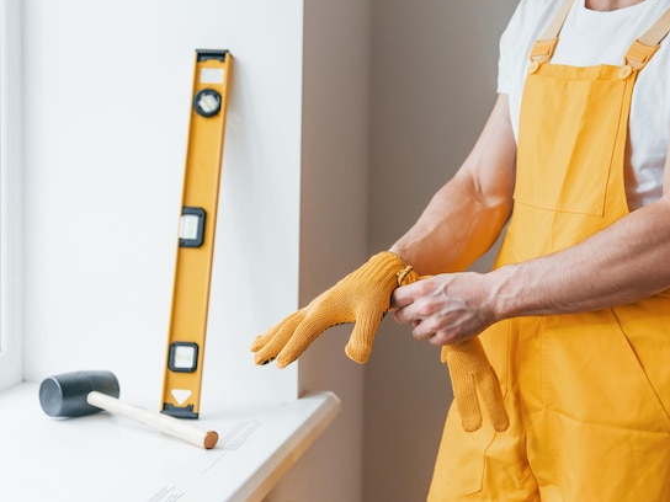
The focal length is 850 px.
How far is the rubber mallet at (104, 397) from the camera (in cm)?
149.4
